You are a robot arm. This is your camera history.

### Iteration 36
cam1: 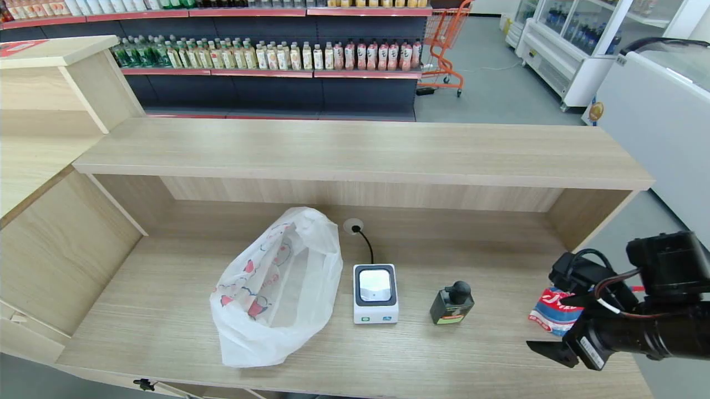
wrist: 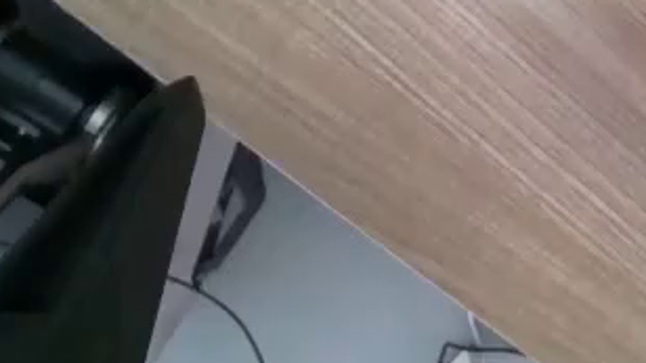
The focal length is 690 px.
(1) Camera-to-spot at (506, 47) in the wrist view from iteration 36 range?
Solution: It's about 286 millimetres away.
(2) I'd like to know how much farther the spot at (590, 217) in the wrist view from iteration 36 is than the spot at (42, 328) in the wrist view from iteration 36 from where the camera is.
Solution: by 230 millimetres

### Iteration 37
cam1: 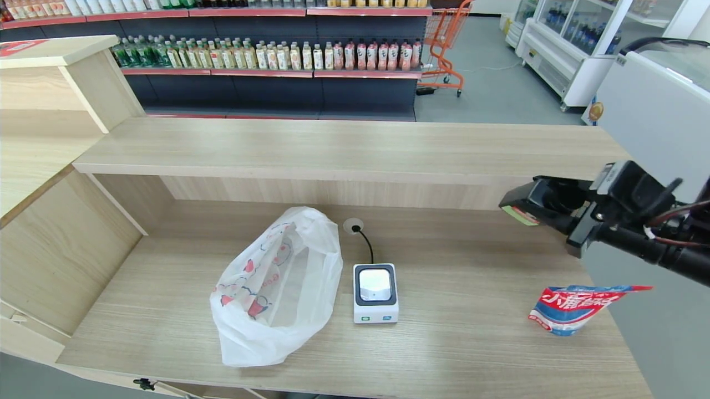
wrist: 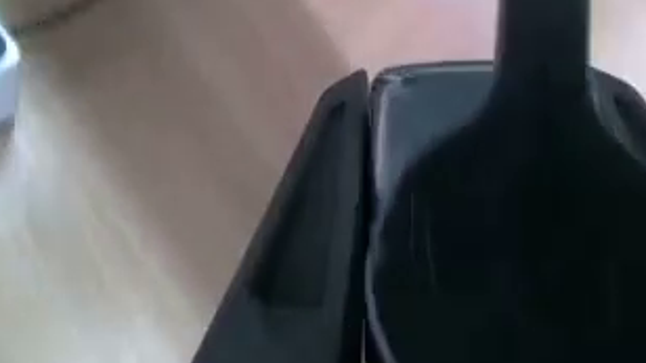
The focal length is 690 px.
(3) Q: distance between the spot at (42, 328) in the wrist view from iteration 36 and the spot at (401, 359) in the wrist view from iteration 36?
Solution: About 1171 millimetres.
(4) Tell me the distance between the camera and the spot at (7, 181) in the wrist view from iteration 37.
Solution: Depth: 410 millimetres.
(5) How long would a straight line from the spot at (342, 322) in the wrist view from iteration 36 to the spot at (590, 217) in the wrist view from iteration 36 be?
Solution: Approximately 909 millimetres.
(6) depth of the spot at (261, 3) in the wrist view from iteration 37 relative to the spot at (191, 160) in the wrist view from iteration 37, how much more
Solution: It's 72 millimetres farther away.
